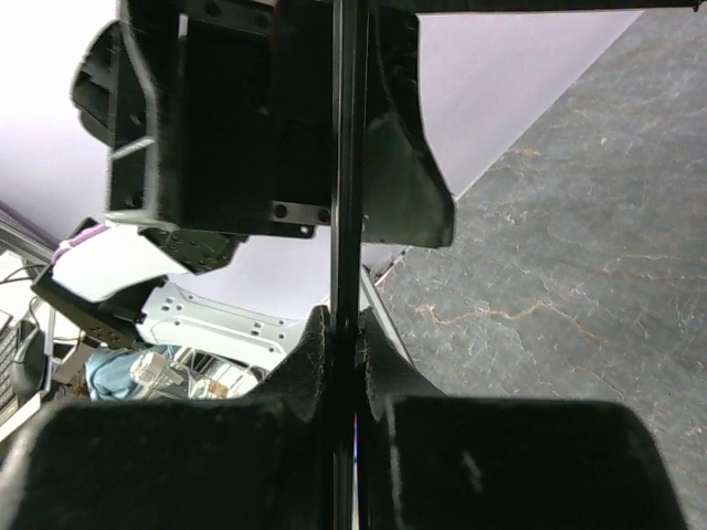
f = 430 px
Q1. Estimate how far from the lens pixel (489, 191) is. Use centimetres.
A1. 66.3cm.

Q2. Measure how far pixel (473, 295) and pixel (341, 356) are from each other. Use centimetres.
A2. 49.1cm.

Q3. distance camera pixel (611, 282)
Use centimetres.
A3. 43.5cm.

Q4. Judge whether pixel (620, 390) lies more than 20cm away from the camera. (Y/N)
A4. Y.

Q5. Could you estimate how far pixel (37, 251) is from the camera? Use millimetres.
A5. 666mm.

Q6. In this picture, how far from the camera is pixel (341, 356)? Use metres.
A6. 0.104m.

